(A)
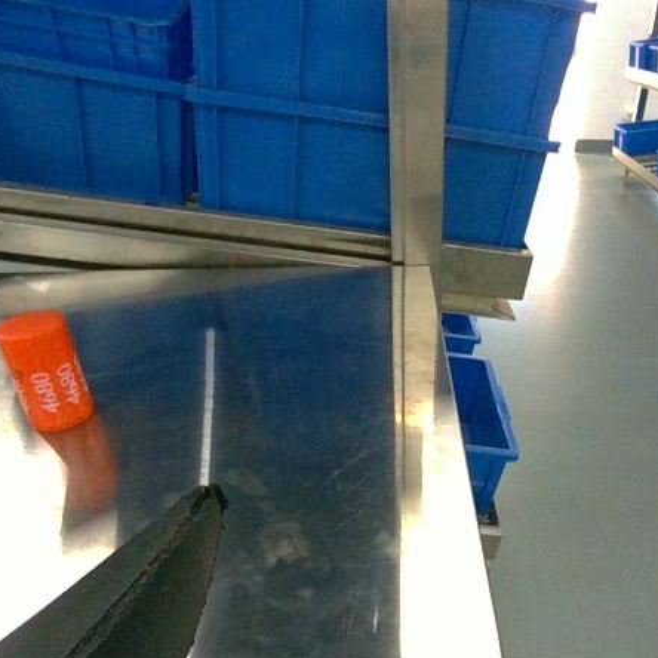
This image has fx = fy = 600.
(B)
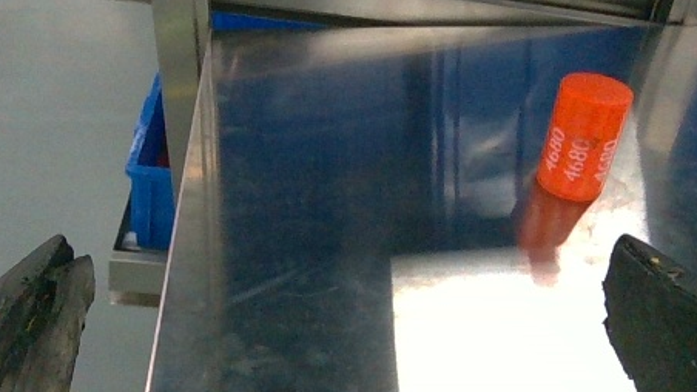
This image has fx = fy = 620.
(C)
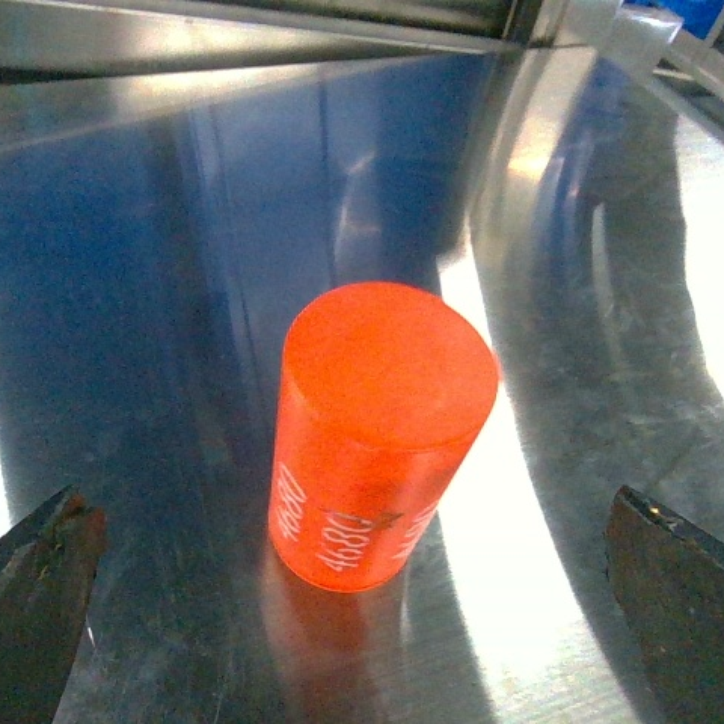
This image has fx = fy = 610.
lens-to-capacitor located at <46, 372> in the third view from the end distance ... 43.9 cm
